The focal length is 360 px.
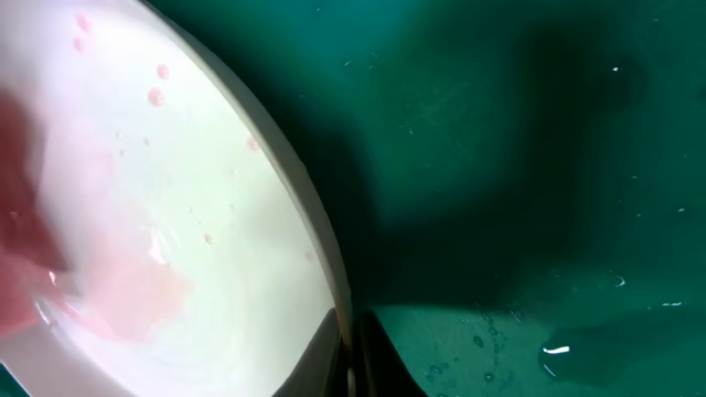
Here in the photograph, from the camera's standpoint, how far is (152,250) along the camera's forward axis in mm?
120

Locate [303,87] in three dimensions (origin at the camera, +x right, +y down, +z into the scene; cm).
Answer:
(-1.2, -2.8, 9.0)

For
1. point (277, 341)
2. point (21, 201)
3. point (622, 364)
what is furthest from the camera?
point (21, 201)

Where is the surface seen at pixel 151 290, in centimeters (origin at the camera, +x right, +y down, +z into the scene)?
(-7.1, 3.4, 12.8)

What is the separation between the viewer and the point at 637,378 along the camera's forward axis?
3.30 inches

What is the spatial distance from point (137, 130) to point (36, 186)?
0.068m

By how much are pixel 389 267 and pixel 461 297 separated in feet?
0.066

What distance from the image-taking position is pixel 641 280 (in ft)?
0.251

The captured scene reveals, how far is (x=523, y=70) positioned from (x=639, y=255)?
0.152ft

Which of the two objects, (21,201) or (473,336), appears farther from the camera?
(21,201)

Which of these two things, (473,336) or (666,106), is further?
(473,336)

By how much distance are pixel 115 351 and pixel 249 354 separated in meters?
0.076

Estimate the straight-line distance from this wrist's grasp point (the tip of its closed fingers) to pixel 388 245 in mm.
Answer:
24

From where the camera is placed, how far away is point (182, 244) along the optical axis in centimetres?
11.3

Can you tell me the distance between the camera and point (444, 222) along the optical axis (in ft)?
0.290

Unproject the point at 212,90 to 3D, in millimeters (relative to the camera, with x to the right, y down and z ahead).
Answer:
(-35, -27, 92)

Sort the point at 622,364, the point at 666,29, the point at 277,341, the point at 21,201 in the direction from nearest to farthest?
the point at 666,29 < the point at 622,364 < the point at 277,341 < the point at 21,201

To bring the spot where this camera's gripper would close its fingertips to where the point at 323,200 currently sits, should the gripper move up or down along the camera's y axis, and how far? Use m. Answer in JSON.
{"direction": "up", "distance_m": 0.034}

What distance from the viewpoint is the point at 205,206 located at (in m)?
0.104

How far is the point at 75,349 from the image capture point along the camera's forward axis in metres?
0.157

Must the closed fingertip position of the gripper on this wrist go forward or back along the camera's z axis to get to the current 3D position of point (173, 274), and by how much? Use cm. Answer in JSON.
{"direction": "forward", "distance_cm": 2.5}

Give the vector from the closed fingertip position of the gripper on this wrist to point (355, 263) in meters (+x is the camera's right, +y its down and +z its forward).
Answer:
(0.002, -0.016, 0.007)

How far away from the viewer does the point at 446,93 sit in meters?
0.079

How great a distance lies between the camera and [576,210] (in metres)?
0.077

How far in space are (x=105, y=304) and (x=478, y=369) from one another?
0.141 meters

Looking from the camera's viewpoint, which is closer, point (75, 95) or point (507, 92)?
point (507, 92)
